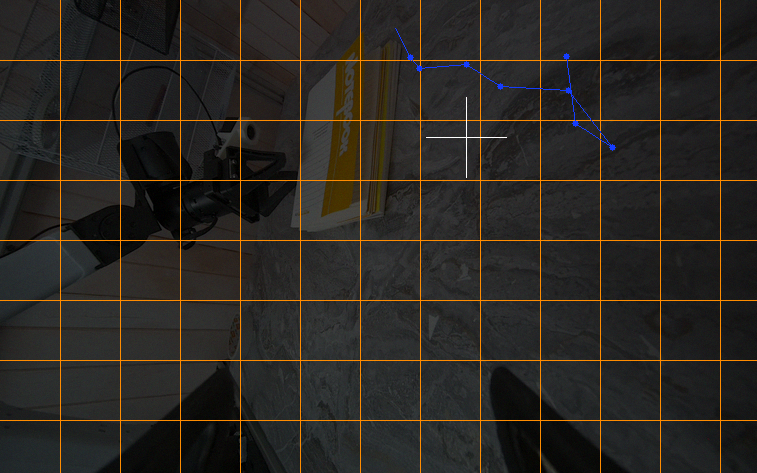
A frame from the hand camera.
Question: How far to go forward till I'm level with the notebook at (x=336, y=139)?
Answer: ~30.5 cm

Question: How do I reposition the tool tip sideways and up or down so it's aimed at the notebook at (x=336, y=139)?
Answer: left by 4.0 cm / up by 3.5 cm

